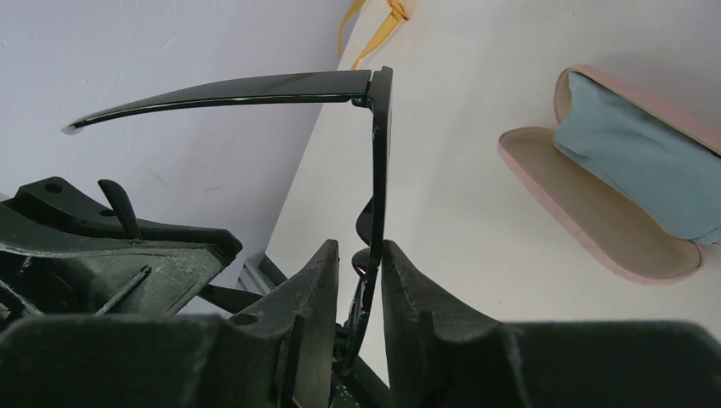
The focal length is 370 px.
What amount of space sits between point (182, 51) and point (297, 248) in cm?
39.0

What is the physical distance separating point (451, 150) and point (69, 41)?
587mm

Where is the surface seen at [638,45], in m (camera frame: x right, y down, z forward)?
(0.216, -0.125, 0.285)

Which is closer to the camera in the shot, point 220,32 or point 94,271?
point 94,271

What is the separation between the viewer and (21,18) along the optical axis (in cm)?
51.2

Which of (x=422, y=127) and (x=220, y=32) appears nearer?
(x=422, y=127)

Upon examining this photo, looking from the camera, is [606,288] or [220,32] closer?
[606,288]

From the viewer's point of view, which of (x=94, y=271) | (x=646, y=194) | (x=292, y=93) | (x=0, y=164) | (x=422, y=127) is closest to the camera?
(x=292, y=93)

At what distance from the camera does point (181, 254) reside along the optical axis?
16.1cm

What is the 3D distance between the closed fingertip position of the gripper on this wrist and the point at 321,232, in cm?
42.6

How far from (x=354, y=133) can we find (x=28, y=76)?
0.483m

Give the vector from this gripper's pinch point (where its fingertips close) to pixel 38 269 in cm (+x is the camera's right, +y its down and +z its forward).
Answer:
(-15.1, 1.3, 2.1)

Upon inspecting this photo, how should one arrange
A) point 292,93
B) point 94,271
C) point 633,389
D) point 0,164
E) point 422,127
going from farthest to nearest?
point 0,164, point 422,127, point 94,271, point 292,93, point 633,389

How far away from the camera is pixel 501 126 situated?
36.4 cm

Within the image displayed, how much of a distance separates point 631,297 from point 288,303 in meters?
0.254

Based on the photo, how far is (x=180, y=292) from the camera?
168mm

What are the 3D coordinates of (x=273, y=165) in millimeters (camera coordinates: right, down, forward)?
(-185, -80, 747)

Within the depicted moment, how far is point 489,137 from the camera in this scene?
0.373 metres

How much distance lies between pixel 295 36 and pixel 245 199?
334 millimetres

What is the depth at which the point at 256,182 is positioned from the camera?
0.737 metres

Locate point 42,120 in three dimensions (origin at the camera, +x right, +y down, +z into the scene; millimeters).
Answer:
(-487, -127, 547)

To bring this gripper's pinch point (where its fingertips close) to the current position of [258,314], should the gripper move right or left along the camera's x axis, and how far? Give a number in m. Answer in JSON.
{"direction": "left", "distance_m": 0.020}

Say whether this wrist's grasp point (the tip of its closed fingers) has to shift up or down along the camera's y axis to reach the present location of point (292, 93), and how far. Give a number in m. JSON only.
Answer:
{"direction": "up", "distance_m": 0.049}

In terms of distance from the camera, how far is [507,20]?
39.9cm

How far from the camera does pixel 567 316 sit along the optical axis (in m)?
0.268

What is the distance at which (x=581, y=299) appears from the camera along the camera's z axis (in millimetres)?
264

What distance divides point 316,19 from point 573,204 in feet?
2.120
